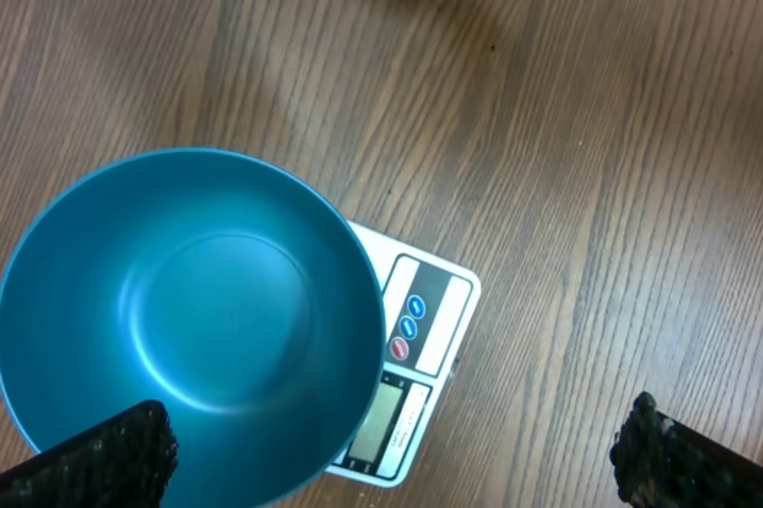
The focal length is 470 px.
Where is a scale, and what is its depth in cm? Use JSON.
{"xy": [429, 288], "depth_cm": 30.3}
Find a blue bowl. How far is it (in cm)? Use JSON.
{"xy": [188, 295], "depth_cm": 26.6}
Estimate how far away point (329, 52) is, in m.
0.31
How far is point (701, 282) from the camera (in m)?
0.34
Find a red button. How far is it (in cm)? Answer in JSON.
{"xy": [397, 346], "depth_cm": 30.1}
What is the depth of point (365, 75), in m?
0.31
